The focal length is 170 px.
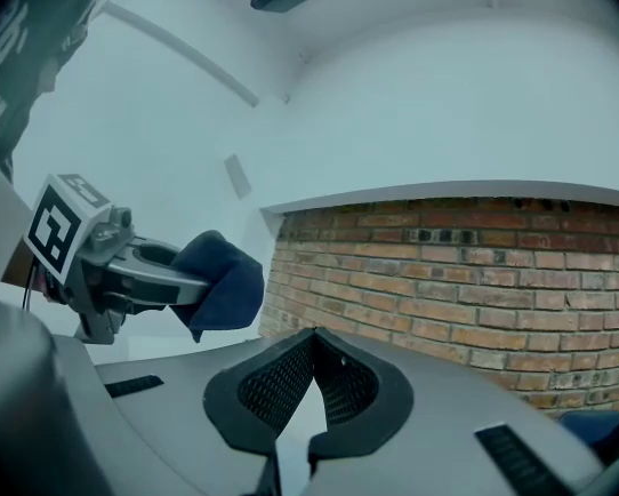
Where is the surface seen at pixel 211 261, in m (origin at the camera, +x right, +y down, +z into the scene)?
(-0.098, 0.013, 0.161)

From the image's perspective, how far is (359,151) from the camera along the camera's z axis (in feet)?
1.863

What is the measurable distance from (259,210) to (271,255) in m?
0.259

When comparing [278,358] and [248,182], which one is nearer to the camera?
[278,358]

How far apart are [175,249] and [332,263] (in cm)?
58.2

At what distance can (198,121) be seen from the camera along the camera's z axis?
0.721 meters

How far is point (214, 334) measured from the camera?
0.700m

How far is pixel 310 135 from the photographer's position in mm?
788

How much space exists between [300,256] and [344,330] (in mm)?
388

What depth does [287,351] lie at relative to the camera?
8.0 cm

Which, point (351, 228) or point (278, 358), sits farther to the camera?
point (351, 228)

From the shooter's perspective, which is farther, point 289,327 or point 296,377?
point 289,327

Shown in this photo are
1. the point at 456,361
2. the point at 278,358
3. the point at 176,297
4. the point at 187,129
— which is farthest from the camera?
the point at 187,129

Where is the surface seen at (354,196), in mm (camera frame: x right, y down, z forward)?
(159, -183, 583)

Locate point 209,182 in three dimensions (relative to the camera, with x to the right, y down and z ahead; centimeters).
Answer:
(-50.8, -33.2, 77.6)

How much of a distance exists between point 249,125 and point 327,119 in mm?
519

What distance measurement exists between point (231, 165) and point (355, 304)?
92.1cm

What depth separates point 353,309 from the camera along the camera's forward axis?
1.952ft

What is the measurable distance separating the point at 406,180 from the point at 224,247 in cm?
49.4

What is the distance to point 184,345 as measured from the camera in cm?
53.3

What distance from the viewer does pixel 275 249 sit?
37.60 inches

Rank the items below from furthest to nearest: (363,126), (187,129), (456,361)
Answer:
(187,129)
(363,126)
(456,361)

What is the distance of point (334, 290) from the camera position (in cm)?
66.5
